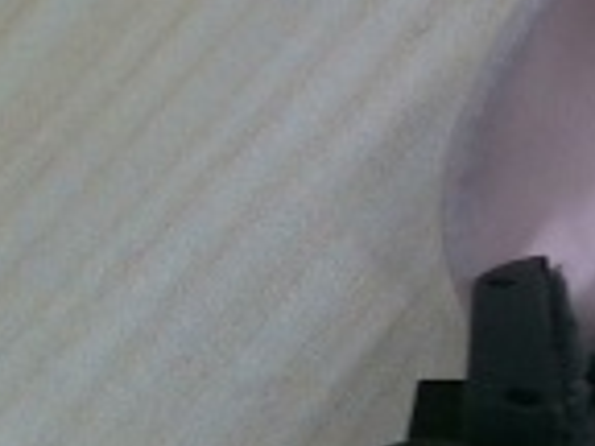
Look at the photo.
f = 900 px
Input: Distance of the point at (47, 175) from camera < 5.3 centimeters?
Output: No
Input: Find the distance between the point at (270, 377) and the camera. Use centimetres.
Output: 11.6 centimeters
Input: Compute the depth of the point at (76, 154) in camera coordinates. Use centimetres.
Output: 13.0 centimeters
